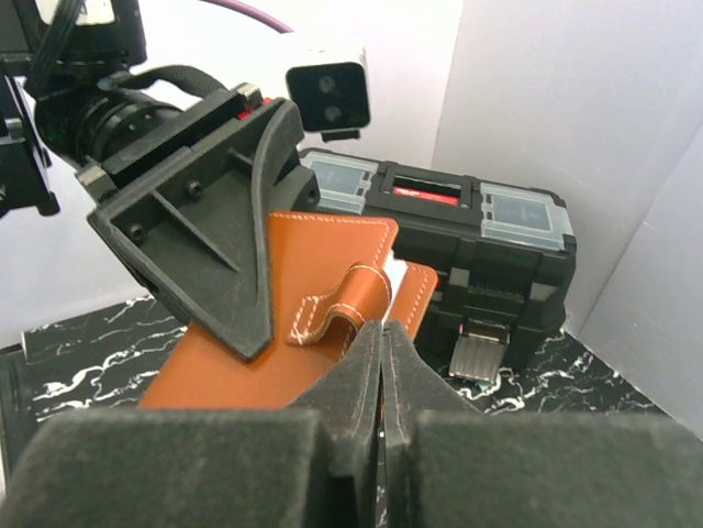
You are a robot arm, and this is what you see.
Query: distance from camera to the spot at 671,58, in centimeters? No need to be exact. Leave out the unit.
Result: 51
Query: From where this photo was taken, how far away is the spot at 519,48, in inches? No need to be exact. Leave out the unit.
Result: 27
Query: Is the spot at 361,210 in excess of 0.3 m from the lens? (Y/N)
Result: Y
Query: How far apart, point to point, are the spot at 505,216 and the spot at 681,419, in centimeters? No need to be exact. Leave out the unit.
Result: 38
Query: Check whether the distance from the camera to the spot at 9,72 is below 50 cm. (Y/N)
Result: Y
